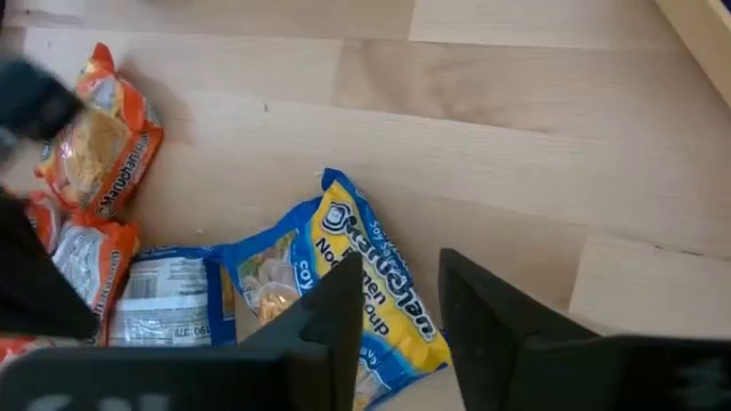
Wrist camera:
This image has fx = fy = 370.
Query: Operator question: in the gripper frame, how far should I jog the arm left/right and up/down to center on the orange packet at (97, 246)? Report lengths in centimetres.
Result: Shift 21.6 cm to the left and 7.1 cm down.
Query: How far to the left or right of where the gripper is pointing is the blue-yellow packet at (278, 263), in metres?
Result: Approximately 0.066 m to the left.
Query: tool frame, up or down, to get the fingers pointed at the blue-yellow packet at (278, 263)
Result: You'd move down.
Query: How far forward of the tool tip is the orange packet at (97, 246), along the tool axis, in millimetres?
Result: 155 mm.
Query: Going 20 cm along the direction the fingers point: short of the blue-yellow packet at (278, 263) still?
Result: No.
